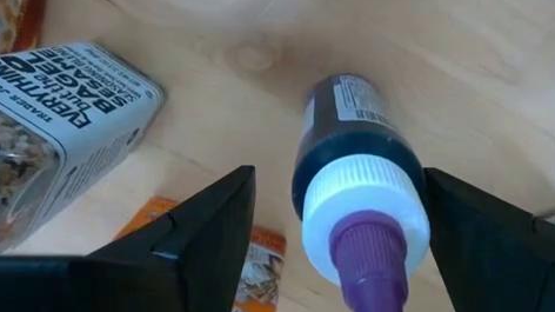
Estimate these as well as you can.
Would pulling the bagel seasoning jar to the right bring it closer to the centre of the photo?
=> Yes.
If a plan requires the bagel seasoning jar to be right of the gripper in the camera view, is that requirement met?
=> No.
